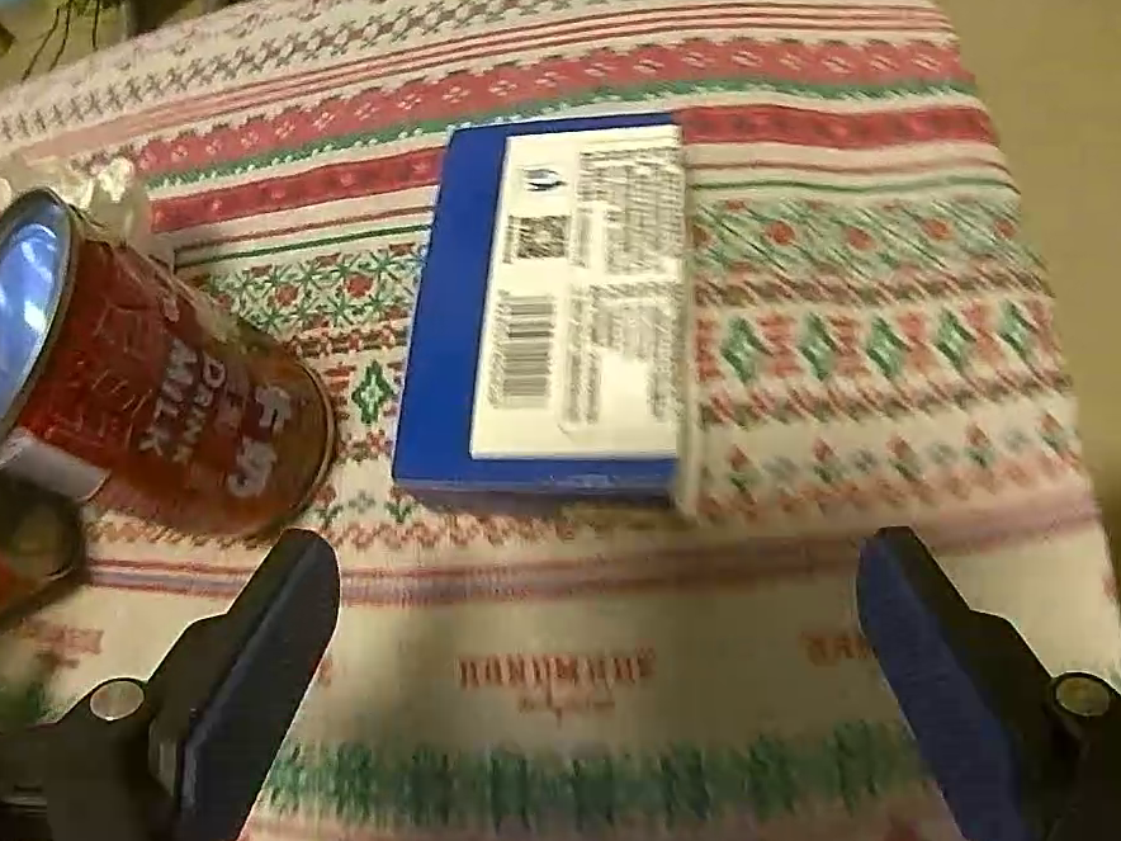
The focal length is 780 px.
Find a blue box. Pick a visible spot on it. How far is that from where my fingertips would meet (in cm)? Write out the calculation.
Where the fingertips would meet: pixel (606, 549), depth ≈ 12.9 cm
Blue box: pixel (500, 371), depth ≈ 15.0 cm
Forward = object depth - fingertip depth = 15.0 - 12.9 = 2.1 cm
Right of the fingertips ≈ -2.0 cm
Down from the fingertips ≈ -2.9 cm
Straight-line distance = √(forward² + right² + down²) = √(2.1² + (-2.0)² + (-2.9)²) = 4.1 cm
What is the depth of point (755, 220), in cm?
18.8
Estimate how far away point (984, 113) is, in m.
0.206
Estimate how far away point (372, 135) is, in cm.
22.0
